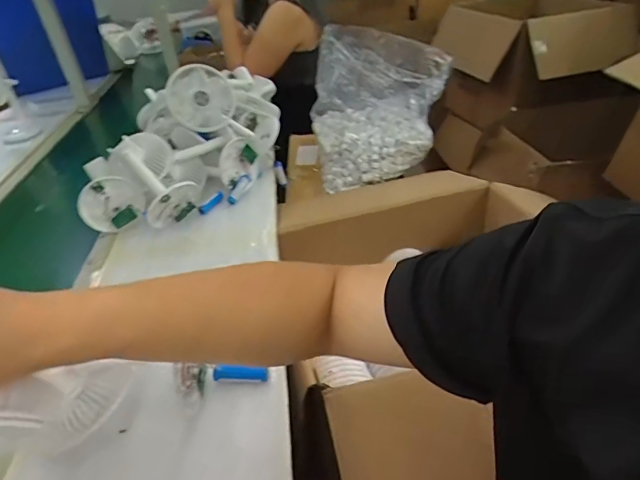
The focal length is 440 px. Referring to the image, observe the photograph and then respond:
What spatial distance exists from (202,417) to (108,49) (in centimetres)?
180.8

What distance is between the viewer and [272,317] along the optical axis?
341 mm

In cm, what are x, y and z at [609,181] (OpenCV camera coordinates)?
(75.5, -15.4, 115.6)

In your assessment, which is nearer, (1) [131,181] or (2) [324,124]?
(1) [131,181]

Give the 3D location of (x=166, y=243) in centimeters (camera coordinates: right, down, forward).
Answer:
(-28.7, 0.6, 82.8)

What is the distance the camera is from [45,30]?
1474 mm

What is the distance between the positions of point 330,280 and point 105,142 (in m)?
1.639

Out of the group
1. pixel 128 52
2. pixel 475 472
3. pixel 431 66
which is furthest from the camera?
pixel 128 52

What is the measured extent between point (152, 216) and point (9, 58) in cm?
122.4

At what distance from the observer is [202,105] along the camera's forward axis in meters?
0.895

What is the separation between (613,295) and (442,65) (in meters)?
0.958

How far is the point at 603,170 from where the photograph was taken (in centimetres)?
113.8

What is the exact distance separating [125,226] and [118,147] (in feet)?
0.487

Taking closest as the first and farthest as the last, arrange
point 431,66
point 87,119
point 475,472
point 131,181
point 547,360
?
point 547,360, point 475,472, point 131,181, point 431,66, point 87,119

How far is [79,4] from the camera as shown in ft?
4.952

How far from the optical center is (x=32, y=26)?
1462 mm

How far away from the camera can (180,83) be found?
2.846 ft

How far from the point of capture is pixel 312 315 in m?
0.355

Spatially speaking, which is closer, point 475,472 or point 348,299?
point 348,299

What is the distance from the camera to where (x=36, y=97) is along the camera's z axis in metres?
1.623

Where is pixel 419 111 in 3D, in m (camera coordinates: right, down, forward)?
(0.242, -0.313, 1.072)

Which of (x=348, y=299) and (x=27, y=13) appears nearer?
(x=348, y=299)

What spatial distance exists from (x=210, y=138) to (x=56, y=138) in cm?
72.8
